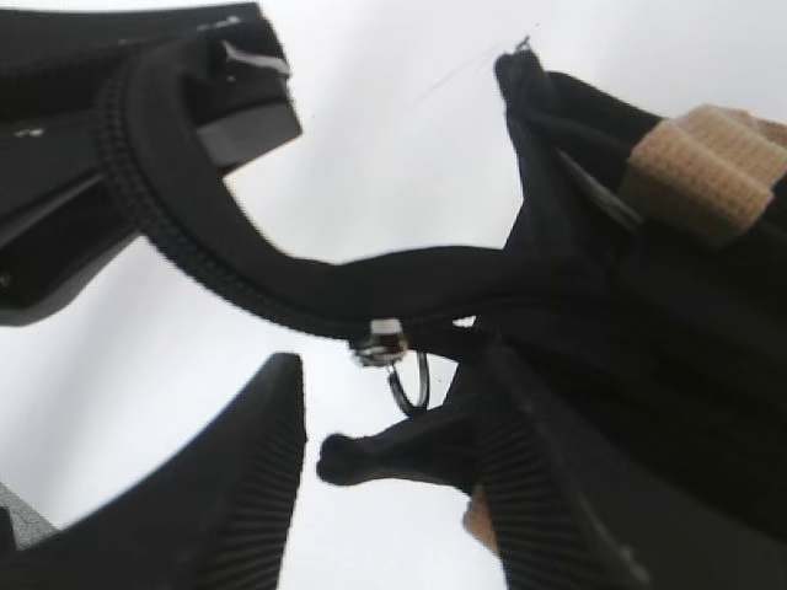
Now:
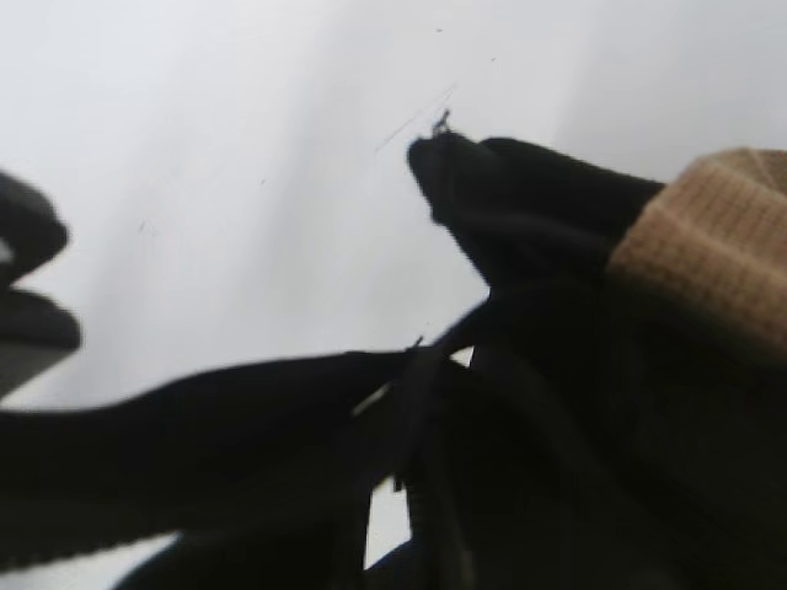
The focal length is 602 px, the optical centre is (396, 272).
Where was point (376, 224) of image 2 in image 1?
[418, 160]
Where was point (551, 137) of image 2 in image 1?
hidden
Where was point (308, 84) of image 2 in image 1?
[368, 26]
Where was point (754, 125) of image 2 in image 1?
[764, 104]
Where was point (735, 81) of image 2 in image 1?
[753, 63]
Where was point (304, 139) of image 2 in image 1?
[360, 77]
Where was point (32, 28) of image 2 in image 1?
out of view
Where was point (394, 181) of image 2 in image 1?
[438, 123]
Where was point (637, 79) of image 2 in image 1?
[667, 52]
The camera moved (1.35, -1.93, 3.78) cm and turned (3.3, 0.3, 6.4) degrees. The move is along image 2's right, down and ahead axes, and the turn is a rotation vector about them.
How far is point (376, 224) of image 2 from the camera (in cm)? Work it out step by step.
Match in image 1: (418, 160)
Lens distortion: small
Without the rotation = (418, 160) rotated by (-3.3, -0.3, -6.4) degrees = (404, 194)
Parallax in y = 194 - 224 = -30 px
Pixels from centre = 194 - 272 = -78 px
Depth = (focal length * move down - pixels from centre * move ahead) / parallax = (602 * (-1.93) - (-78) * 3.78) / (-30) = (-1161.86 - (-294.84)) / (-30) = -867.02 / (-30) = 28.9 cm
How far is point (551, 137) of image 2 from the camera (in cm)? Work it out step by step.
Match in image 1: hidden, so can't triangulate
Depth: about 26.4 cm
